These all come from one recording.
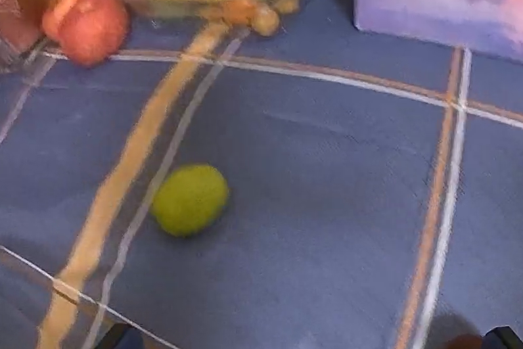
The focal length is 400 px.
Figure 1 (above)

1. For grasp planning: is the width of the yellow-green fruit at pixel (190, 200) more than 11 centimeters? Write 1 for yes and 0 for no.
0
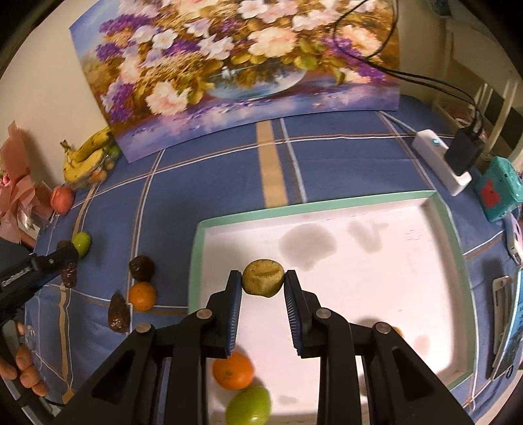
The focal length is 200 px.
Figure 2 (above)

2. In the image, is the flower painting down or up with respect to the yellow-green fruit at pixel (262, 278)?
Up
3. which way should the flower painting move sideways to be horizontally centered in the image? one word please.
Right
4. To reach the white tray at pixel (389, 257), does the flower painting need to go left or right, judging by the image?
Right
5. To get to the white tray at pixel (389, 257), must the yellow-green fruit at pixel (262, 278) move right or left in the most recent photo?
Right
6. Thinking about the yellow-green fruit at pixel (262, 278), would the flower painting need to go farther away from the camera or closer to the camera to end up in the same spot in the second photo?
Closer
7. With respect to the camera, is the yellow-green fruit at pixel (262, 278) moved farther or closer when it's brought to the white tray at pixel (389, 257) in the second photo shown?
Farther
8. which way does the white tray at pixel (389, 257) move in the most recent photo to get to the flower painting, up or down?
Up
